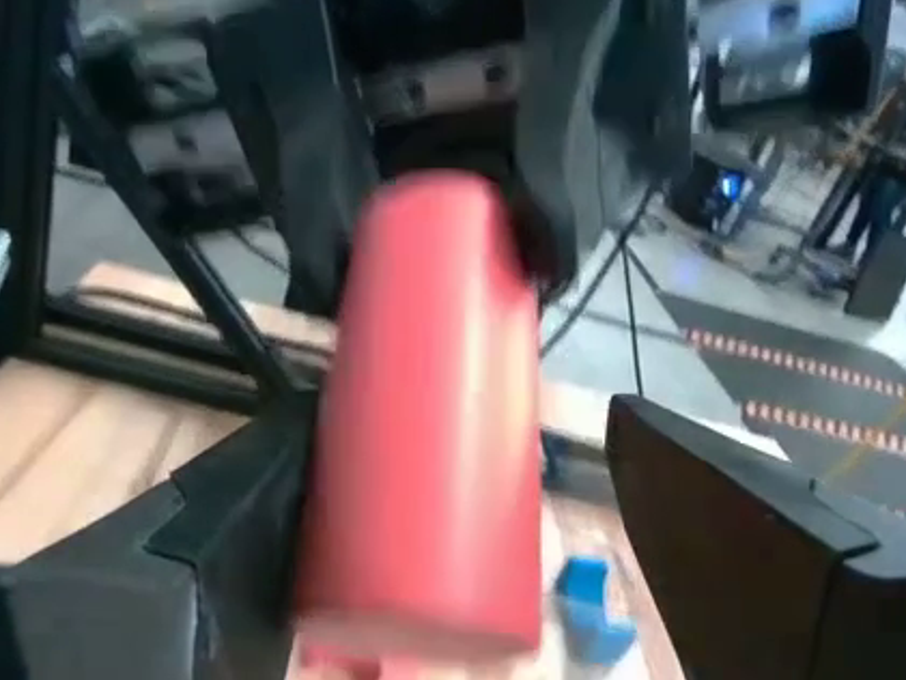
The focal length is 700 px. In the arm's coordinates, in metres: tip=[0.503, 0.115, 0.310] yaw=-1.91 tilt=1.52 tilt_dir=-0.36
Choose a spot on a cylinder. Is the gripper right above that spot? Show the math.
Cylinder: pixel (418, 567)
Where the gripper would land: (474, 420)
Error right in the image: about -0.012 m
Error up in the image: about -0.040 m
Image right, in the arm's axes = (cos(yaw), sin(yaw)) = (cos(-1.91), sin(-1.91)) = (-0.333, -0.943)
Image up, in the arm's axes = (-sin(yaw), cos(yaw)) = (0.943, -0.333)
Move = error right * image right + error up * image up = -0.012 * (-0.333, -0.943) + (-0.040) * (0.943, -0.333) = (-0.034, 0.025) m
New position = tip + move = (0.503, 0.115) + (-0.034, 0.025) = (0.469, 0.140) m
Distance to move = sqrt((-0.034)^2 + 0.025^2) = 0.042 m
Lined up (within 0.02 m)? 0.042 >= 0.02, so no
